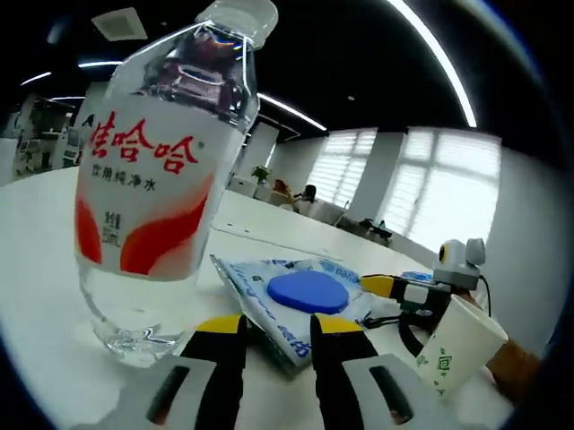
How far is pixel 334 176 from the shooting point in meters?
3.979

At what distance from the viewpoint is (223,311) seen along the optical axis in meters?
0.134

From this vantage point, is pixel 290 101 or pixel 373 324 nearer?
pixel 373 324

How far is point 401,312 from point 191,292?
29.3cm

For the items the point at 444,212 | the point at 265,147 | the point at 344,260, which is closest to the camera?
the point at 344,260

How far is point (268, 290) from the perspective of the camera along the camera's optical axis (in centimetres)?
15.3

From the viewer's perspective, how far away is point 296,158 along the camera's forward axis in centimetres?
535.1

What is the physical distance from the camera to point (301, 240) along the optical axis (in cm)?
46.1

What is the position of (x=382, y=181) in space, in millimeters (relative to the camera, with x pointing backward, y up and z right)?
(-2801, 736, 1628)

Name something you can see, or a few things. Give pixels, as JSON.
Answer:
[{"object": "water bottle", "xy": [161, 188]}, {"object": "paper cup", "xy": [459, 345]}]

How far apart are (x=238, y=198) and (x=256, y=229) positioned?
0.378m

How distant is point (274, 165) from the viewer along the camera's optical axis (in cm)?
576.0

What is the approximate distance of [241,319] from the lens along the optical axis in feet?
0.322

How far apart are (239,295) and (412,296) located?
20.9cm

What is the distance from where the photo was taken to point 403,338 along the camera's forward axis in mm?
168

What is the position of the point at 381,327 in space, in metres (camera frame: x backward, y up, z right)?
(-0.186, -0.124, 0.118)

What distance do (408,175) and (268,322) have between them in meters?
3.106

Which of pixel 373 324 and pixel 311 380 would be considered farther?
pixel 373 324
